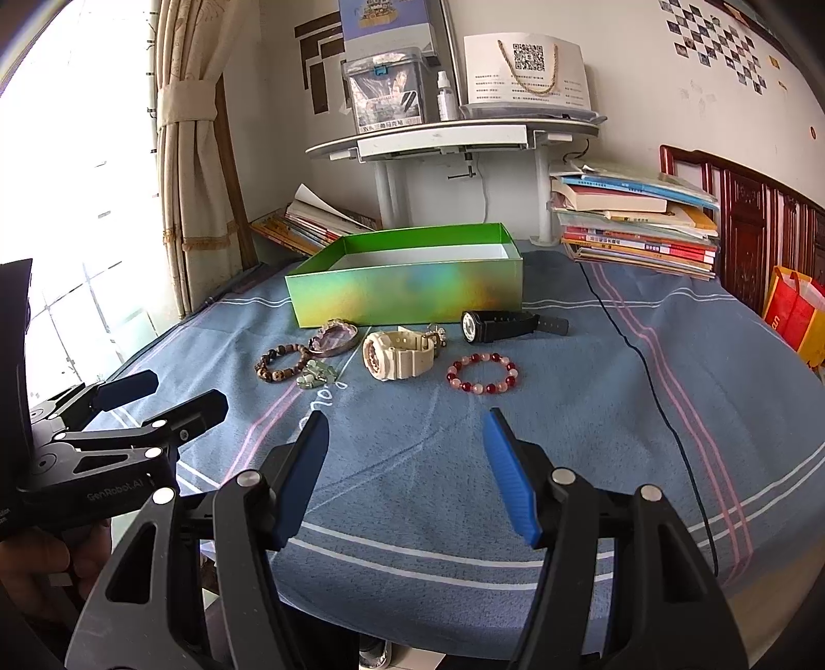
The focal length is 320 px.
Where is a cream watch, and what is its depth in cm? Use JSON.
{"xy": [402, 354], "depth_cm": 26.0}
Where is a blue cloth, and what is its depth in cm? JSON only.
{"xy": [408, 550], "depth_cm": 14.5}
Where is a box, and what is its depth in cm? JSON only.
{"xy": [405, 275], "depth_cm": 33.6}
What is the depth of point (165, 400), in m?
0.287
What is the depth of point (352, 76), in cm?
45.2
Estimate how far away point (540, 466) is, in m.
0.079
